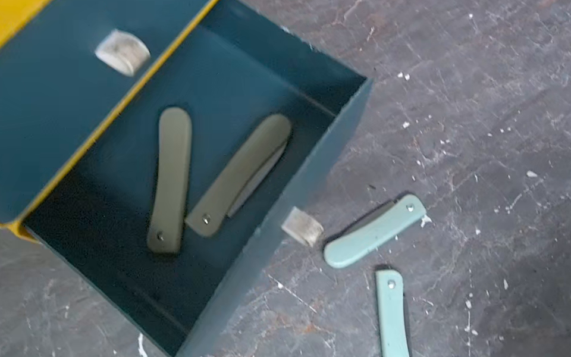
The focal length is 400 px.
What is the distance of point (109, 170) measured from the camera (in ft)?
0.95

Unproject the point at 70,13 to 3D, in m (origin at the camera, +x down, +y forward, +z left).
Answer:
(-0.066, 0.176, 0.092)

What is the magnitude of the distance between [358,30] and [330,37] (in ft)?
0.10

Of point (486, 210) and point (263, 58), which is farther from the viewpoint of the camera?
point (486, 210)

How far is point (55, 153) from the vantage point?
20.6 centimetres

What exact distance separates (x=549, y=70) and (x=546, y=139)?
0.08 meters

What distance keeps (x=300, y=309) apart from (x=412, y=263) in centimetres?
10.1

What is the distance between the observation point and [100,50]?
195 mm

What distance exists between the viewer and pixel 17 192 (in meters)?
0.20

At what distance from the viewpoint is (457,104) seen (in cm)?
38.6

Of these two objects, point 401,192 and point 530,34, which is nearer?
point 401,192

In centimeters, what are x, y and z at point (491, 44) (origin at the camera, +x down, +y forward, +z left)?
(-13.2, 40.7, -21.7)

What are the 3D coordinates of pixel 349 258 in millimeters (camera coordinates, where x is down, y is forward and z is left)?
(62, 332, -54)

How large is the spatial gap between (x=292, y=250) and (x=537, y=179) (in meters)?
0.23

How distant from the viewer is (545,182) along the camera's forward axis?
0.35 meters

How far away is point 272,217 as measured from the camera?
0.22m

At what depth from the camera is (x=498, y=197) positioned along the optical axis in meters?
0.35

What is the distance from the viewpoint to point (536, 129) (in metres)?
0.37

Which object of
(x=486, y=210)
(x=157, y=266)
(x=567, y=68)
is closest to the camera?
(x=157, y=266)

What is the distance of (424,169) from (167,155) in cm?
22.6

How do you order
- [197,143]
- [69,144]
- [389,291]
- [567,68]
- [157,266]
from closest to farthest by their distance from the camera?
[69,144] → [157,266] → [197,143] → [389,291] → [567,68]

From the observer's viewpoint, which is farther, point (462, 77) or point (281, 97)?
point (462, 77)

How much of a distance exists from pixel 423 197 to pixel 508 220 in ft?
0.25
